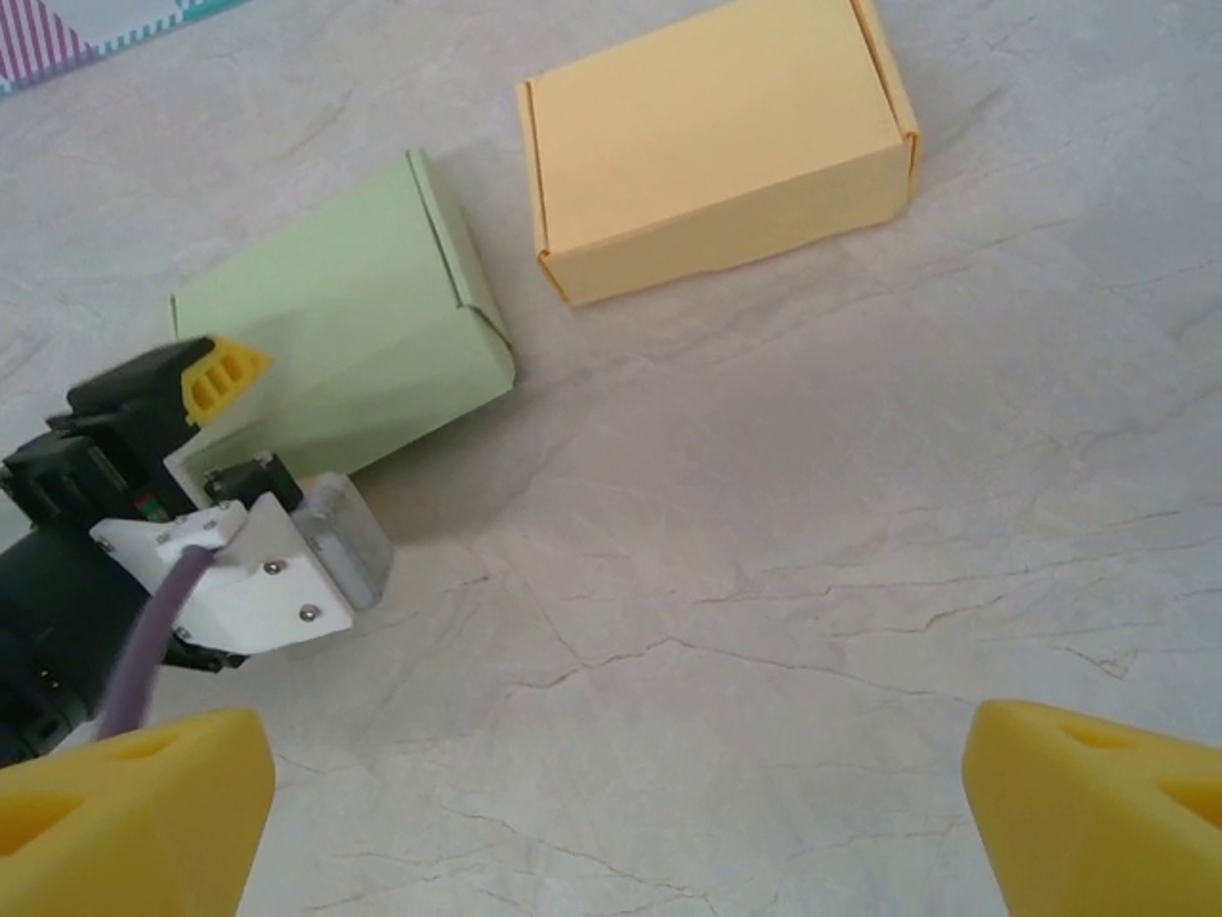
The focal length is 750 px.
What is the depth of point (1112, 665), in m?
0.236
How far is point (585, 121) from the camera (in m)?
0.323
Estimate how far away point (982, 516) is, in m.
0.262
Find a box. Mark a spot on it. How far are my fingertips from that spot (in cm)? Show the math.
Where the fingertips would meet: pixel (614, 744), depth ≈ 9.3 cm
Box: pixel (739, 134), depth ≈ 29.5 cm
Forward = object depth - fingertip depth = 29.5 - 9.3 = 20.2 cm
Right of the fingertips ≈ 5.3 cm
Down from the fingertips ≈ -16.4 cm
Straight-line distance = sqrt(forward^2 + right^2 + down^2) = sqrt(20.2^2 + 5.3^2 + (-16.4)^2) = 26.6 cm
